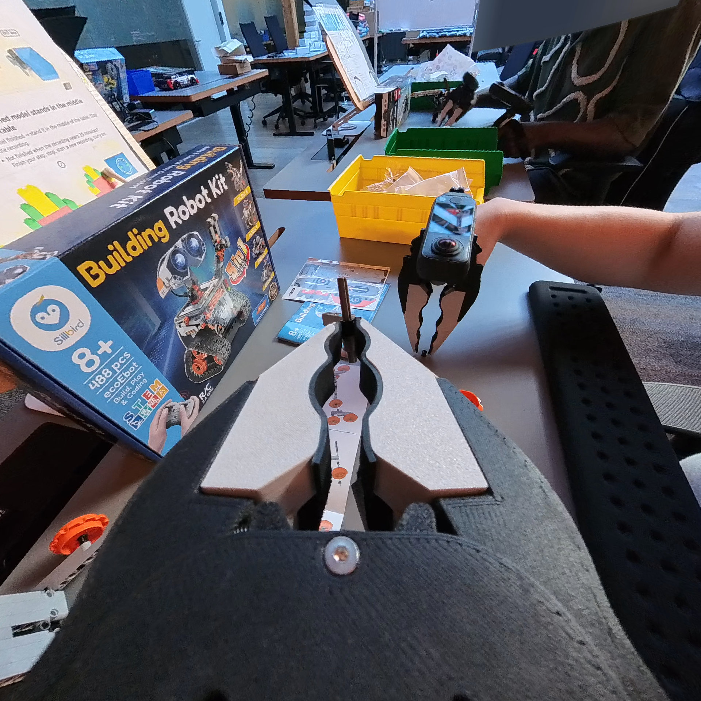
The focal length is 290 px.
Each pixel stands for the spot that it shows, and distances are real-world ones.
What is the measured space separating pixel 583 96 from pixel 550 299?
2.889 feet

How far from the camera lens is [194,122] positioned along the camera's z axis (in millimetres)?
4775

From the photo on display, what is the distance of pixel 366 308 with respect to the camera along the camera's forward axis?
0.485 metres

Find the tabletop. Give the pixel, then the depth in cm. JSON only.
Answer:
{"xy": [493, 360], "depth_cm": 40.3}

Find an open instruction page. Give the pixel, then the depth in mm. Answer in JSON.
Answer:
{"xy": [341, 428], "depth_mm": 346}

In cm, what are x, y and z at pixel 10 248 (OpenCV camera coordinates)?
(-24.6, -7.4, 21.3)

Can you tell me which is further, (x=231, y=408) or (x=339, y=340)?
(x=339, y=340)

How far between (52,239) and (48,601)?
0.936 feet

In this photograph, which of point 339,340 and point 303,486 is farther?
point 339,340

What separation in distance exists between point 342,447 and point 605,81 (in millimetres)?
1203

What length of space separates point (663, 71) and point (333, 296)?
1000 millimetres

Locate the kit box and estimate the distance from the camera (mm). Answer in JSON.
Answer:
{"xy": [152, 288], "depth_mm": 276}

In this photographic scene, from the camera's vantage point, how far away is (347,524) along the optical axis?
0.926 feet

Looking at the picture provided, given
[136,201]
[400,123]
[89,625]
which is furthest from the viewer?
[400,123]

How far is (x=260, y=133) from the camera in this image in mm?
4072

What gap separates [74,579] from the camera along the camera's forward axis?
26.4cm

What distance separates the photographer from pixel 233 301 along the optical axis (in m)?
0.396

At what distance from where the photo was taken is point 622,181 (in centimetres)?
96.8

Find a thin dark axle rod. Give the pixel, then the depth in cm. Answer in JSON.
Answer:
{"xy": [345, 299], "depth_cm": 14.4}

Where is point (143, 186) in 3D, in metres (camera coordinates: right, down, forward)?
(-0.198, -0.157, 0.282)

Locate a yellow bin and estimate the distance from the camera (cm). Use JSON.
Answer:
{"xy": [379, 212], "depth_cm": 57.4}

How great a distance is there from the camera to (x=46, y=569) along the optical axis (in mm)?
271
